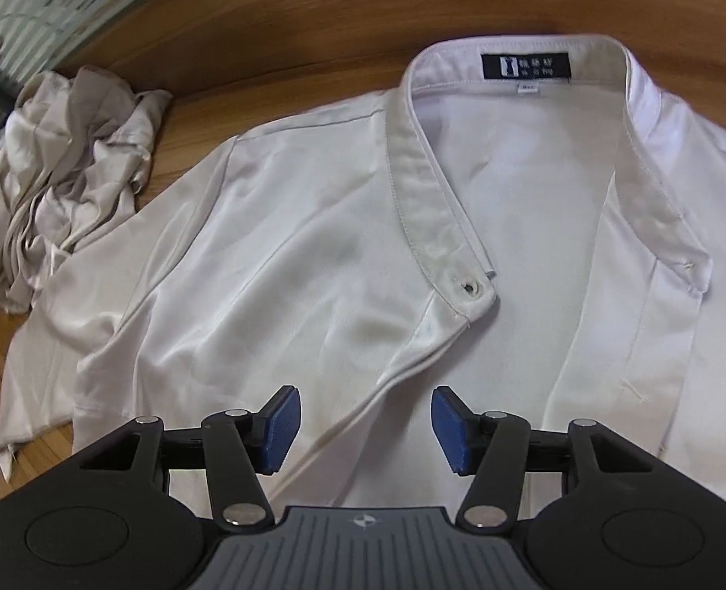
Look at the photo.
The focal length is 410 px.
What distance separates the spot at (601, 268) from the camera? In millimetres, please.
About 160 millimetres
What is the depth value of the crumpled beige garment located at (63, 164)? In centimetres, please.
About 38.1 centimetres
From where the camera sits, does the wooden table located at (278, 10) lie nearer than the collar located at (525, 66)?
No
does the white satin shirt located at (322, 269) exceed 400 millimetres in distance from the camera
No
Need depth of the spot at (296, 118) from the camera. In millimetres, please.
About 281 millimetres
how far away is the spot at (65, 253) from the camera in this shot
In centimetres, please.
About 35.5 centimetres
